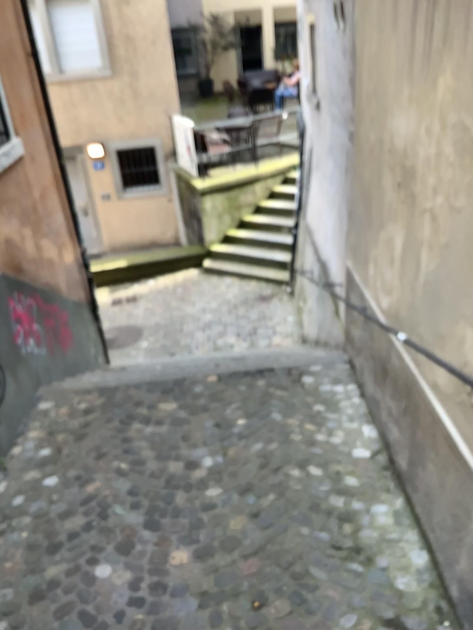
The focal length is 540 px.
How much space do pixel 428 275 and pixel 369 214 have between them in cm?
97

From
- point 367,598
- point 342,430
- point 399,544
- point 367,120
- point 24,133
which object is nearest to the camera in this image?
point 367,598

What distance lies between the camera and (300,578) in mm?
2473

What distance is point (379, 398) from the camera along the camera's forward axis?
10.8 ft

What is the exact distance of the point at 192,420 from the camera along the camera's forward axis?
360cm

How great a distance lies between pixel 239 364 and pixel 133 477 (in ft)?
4.34

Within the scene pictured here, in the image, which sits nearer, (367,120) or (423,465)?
(423,465)

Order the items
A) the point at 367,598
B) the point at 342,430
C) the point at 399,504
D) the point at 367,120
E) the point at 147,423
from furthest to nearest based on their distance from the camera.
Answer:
the point at 147,423 → the point at 342,430 → the point at 367,120 → the point at 399,504 → the point at 367,598

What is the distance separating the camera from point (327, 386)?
12.6 feet

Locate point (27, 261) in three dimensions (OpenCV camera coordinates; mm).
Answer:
(-1636, -372, 4211)

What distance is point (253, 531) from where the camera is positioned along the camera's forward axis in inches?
107

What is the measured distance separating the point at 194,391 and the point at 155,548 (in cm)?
136

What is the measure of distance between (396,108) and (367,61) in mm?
612

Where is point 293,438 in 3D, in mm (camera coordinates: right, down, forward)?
(361, 813, 3352)

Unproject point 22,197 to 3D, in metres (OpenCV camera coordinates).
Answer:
(-1.69, -0.88, 4.25)

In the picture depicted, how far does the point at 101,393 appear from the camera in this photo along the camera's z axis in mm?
3984

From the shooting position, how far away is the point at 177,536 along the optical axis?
9.01ft

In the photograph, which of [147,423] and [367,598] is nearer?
[367,598]

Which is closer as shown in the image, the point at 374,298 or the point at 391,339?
the point at 391,339

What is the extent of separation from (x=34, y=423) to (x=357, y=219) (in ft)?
8.57

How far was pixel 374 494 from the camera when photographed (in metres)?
2.87

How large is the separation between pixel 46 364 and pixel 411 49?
3623 millimetres

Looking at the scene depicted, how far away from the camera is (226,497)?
9.69ft
